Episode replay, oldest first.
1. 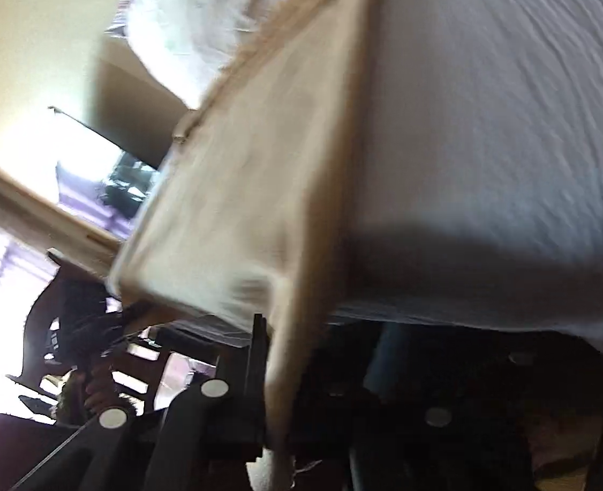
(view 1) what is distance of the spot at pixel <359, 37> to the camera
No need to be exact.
117 millimeters

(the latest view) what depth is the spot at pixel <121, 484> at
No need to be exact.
47 millimeters

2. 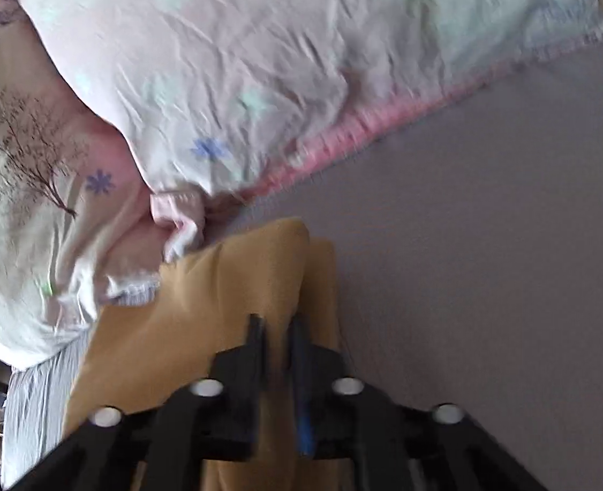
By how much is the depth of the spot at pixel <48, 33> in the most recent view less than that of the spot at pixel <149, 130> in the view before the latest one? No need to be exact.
918 millimeters

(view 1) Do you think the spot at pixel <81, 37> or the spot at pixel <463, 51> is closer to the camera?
The spot at pixel <463, 51>

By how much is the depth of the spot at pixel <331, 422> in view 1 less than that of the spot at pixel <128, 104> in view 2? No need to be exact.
100 millimeters

